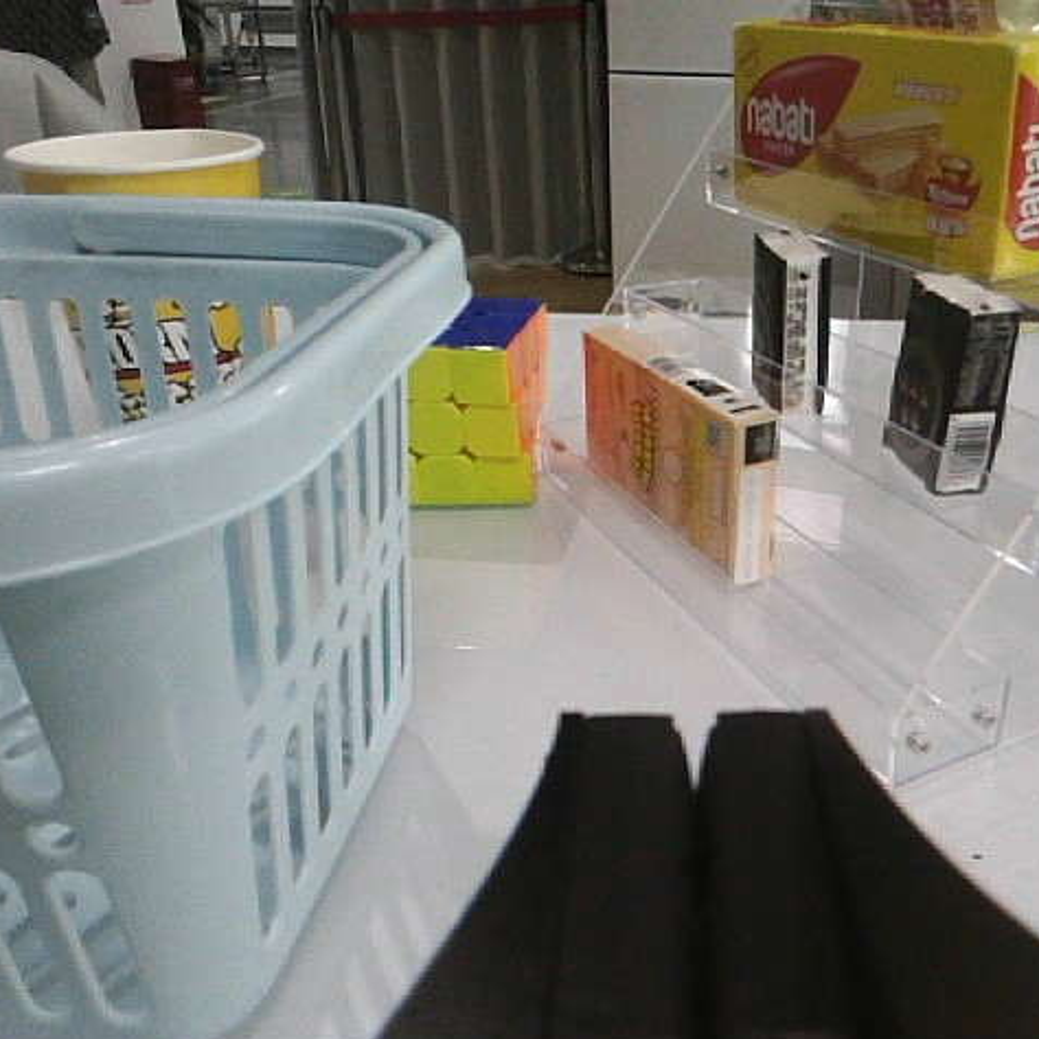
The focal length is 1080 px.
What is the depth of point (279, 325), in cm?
38.2
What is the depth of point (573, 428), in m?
0.67
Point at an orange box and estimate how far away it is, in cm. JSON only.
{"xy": [682, 452], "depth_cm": 51.1}
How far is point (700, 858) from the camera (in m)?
0.09
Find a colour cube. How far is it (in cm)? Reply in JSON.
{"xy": [478, 406], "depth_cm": 55.1}
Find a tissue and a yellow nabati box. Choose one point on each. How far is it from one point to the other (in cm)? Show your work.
Tissue: at (952, 384), depth ≈ 40.5 cm
Yellow nabati box: at (902, 130), depth ≈ 46.3 cm
Offset in the image plane ≈ 11.5 cm
Depth offset = 46.3 − 40.5 = 5.8 cm
Straight-line distance = √(offset in the image plane² + depth offset²) = √(11.5² + 5.8²) = 12.9 cm
